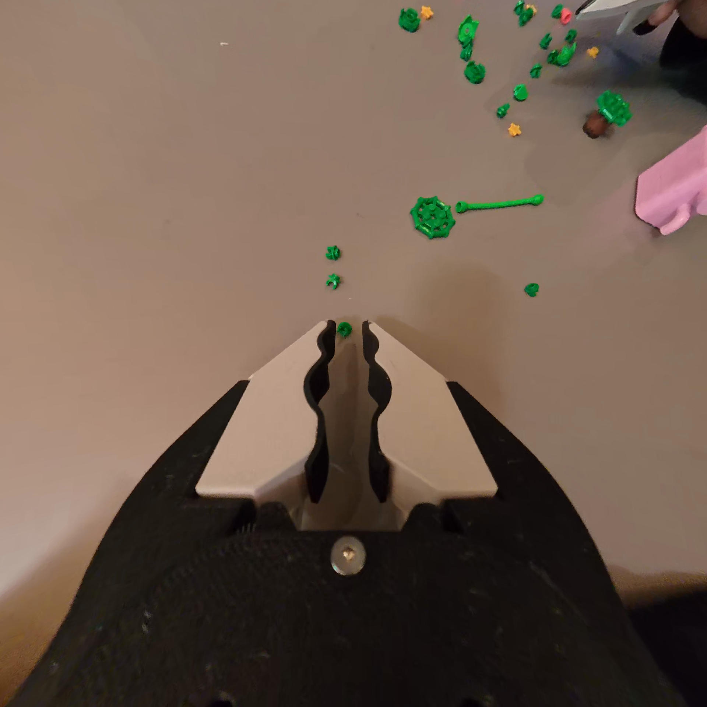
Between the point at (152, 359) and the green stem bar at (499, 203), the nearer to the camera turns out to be the point at (152, 359).
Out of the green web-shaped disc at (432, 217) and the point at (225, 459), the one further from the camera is the green web-shaped disc at (432, 217).
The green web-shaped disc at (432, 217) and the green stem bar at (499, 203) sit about 5.3 cm from each other.
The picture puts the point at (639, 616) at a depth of 16.4 cm.
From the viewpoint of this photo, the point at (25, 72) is 15.6 cm away.
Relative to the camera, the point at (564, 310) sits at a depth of 20.0 cm.
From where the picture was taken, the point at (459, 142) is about 21.2 cm away.
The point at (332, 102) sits 19.6 cm from the camera.
